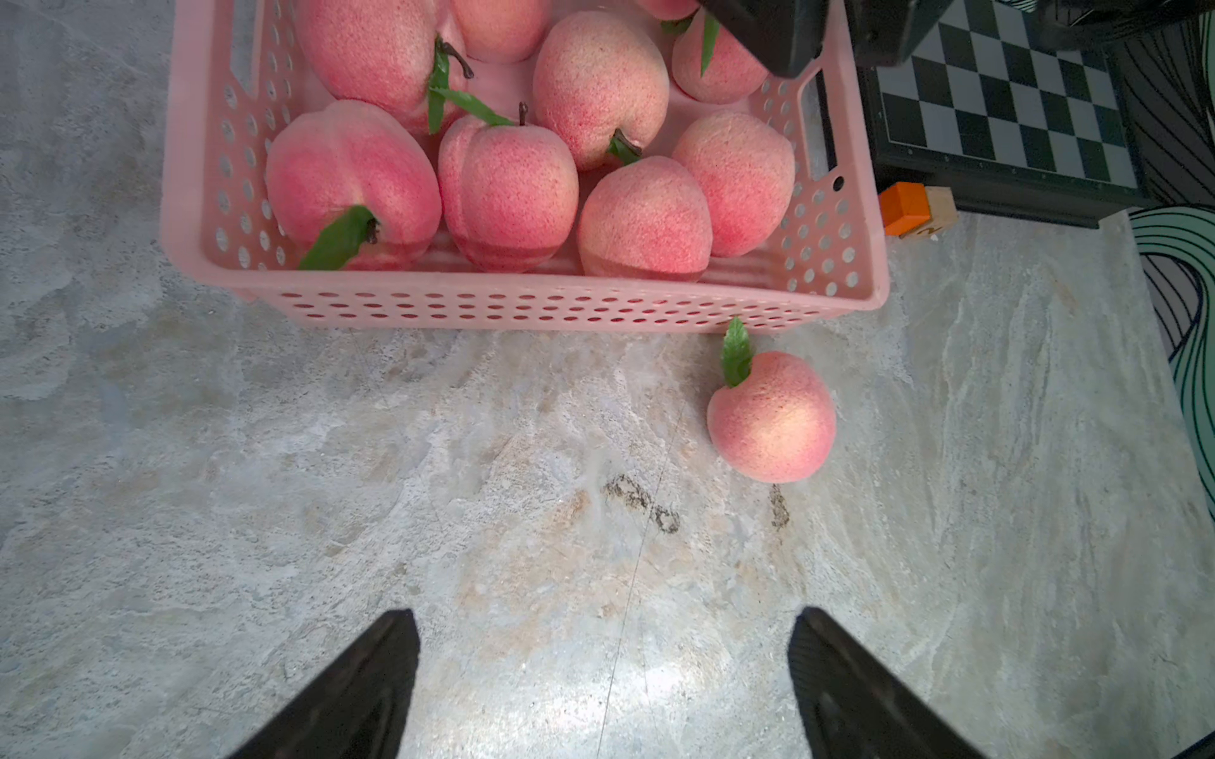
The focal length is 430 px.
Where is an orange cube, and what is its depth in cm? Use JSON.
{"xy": [905, 201], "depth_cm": 34.0}
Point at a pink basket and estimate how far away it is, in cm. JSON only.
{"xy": [816, 272], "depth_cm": 28.3}
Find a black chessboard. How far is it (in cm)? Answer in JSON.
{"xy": [997, 117], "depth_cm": 36.8}
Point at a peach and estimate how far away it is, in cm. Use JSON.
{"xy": [731, 151], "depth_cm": 24.4}
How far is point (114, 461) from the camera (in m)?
0.202
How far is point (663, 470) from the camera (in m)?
0.278
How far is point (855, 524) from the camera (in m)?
0.313
